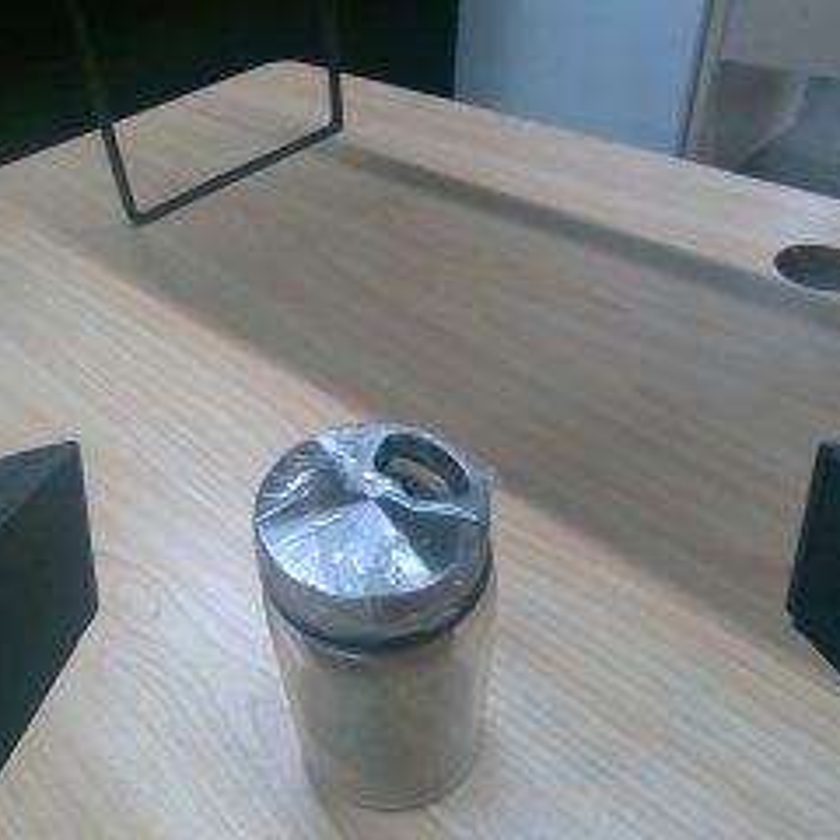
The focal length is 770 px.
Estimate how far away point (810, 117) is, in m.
2.138
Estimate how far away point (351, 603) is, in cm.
17.9
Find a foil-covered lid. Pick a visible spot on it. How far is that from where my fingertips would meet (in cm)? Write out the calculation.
Where the fingertips would meet: at (434, 466), depth ≈ 11.2 cm
Foil-covered lid: at (372, 498), depth ≈ 19.9 cm
Ahead = object depth - fingertip depth = 19.9 - 11.2 = 8.7 cm
Right of the fingertips ≈ -0.9 cm
Down from the fingertips ≈ 1.3 cm
Straight-line distance = √(ahead² + right² + down²) = √(8.7² + (-0.9)² + 1.3²) = 8.8 cm
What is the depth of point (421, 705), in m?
0.211
